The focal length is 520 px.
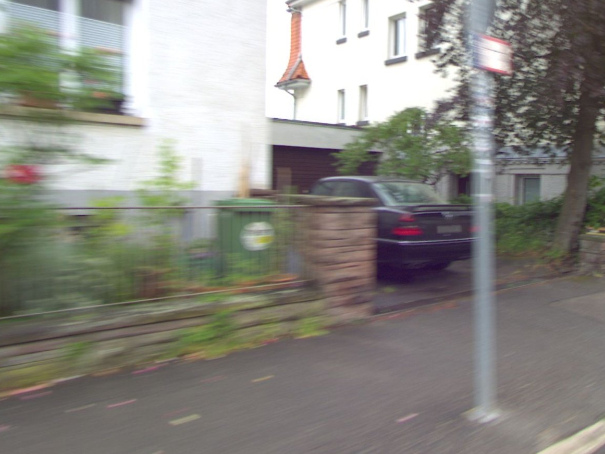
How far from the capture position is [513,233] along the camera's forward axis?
9.27 meters

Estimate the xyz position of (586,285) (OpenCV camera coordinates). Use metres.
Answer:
(4.00, 0.80, 6.97)

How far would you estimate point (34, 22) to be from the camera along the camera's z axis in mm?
3240

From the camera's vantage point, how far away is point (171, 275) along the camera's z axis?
516cm

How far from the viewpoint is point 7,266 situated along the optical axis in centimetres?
369

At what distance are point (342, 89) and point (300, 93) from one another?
8.28ft

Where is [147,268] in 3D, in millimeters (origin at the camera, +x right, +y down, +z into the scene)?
(-1334, 338, 4688)

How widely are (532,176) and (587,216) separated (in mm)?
4321

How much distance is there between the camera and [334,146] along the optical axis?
40.0 feet

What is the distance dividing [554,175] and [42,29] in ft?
38.3

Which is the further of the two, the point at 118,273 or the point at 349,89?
the point at 349,89

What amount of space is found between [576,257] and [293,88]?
1527 centimetres

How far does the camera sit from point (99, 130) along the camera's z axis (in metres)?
6.57

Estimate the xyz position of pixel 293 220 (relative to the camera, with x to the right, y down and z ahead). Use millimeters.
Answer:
(-72, -63, 4968)

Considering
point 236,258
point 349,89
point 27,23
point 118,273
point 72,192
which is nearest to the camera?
point 27,23

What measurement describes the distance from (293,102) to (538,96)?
14.9 m

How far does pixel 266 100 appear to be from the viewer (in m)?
7.80

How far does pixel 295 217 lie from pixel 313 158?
722 cm

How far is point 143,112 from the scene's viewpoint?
269 inches

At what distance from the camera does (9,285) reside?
4157 millimetres

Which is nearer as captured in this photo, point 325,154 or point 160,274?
point 160,274

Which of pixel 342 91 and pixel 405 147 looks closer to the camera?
pixel 405 147

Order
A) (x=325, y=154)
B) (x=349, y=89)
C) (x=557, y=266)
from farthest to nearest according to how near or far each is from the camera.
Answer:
(x=349, y=89), (x=325, y=154), (x=557, y=266)
